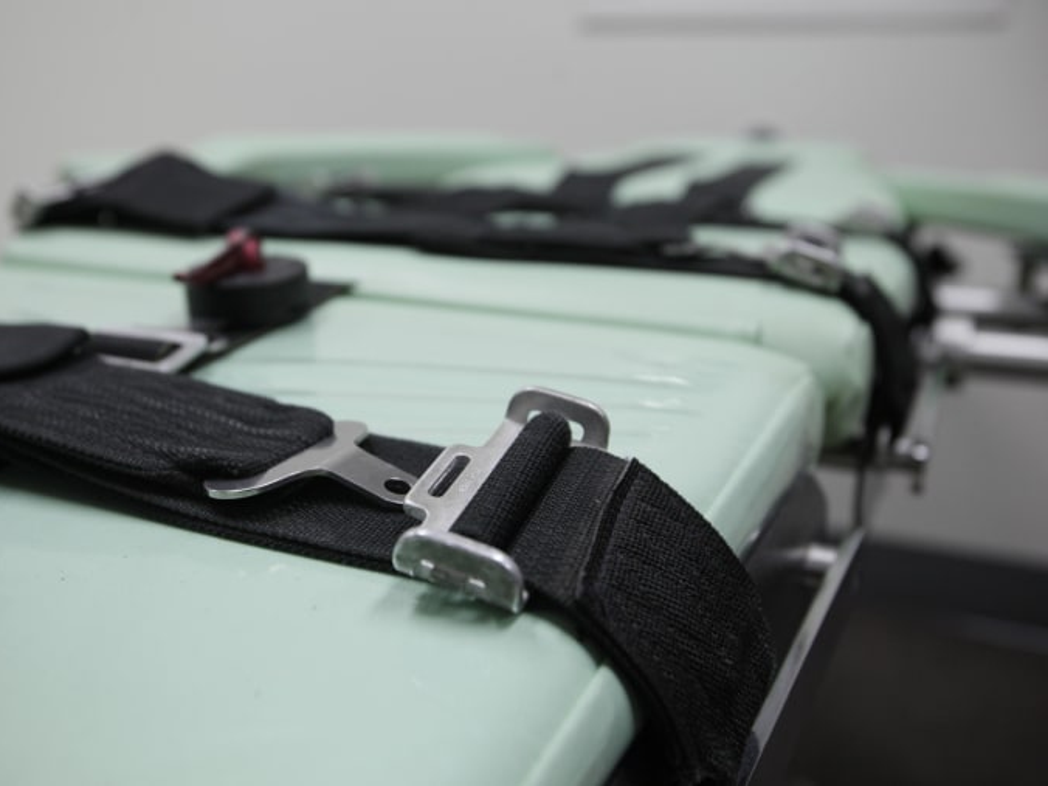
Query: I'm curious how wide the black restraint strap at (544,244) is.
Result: roughly 1.9 inches
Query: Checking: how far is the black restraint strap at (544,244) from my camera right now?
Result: 30.6 inches, roughly.
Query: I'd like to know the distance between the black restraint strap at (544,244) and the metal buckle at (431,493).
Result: About 11.5 inches, straight-line.
